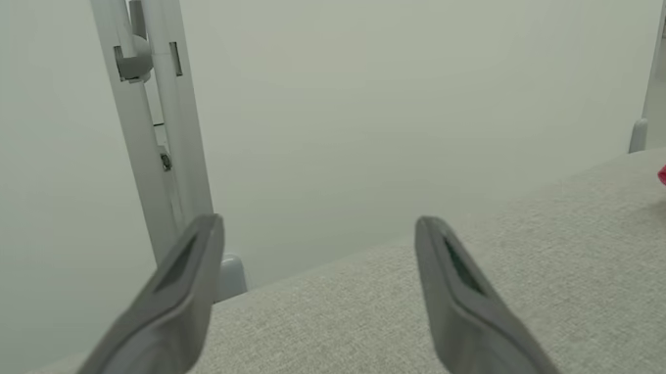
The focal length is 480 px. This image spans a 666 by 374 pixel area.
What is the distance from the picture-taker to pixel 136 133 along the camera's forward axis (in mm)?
511

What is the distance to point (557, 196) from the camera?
1.390ft

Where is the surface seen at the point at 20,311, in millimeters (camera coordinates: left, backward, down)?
(342, -496, 137)

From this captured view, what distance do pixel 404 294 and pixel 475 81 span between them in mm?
530

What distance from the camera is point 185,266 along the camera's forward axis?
8.8 cm

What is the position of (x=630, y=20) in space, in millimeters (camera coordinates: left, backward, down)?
(-540, -899, -303)

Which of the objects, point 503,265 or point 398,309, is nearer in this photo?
point 398,309

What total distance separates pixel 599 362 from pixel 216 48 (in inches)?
17.76

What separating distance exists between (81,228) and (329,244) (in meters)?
0.325

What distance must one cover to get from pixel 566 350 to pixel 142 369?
216 millimetres

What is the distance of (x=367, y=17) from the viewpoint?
0.601 m

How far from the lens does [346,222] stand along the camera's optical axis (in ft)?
2.250

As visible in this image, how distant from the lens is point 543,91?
827mm

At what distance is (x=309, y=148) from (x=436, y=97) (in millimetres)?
212

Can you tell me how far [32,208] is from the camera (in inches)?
18.71

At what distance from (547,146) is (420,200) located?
29.6cm

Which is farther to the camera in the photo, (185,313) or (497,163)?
(497,163)

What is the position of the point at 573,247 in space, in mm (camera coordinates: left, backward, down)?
(-159, -323, 40)

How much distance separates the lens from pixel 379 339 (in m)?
0.241

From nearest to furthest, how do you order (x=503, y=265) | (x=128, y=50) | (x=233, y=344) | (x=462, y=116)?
(x=233, y=344), (x=503, y=265), (x=128, y=50), (x=462, y=116)

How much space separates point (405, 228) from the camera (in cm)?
74.9

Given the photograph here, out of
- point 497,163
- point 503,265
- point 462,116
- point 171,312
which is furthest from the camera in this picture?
point 497,163

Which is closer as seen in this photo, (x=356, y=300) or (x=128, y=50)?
(x=356, y=300)
